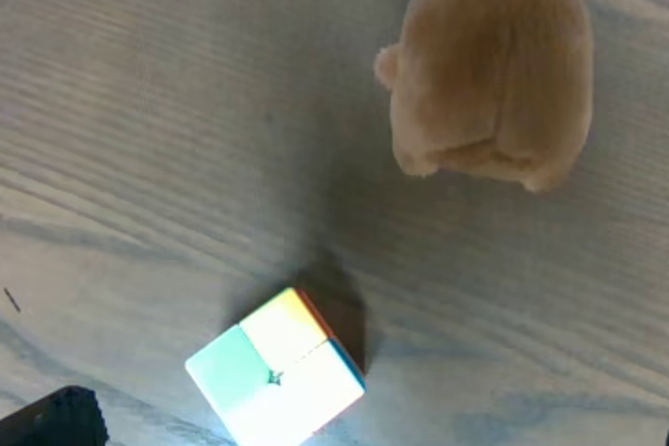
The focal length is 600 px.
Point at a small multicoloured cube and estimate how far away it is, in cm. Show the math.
Position in the image: (275, 375)
Edge pixels: (221, 418), (334, 338)
Span in the image = √((334 − 221)² + (418 − 338)²) = 138 px
Actual span ≈ 5.0 cm
Distance from the camera = focal length × actual span ÷ span in the image = 600 × 5.0 ÷ 138 = 21.7 cm
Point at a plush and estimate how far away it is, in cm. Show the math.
Position in the image: (485, 70)
Edge pixels: (396, 42), (590, 68)
Span in the image = √((590 − 396)² + (68 − 42)²) = 196 px
Actual span ≈ 7.7 cm
Distance from the camera = focal length × actual span ÷ span in the image = 600 × 7.7 ÷ 196 = 23.6 cm
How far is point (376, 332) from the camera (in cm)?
27.8
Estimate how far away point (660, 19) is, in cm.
31.0
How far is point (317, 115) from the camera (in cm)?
29.5
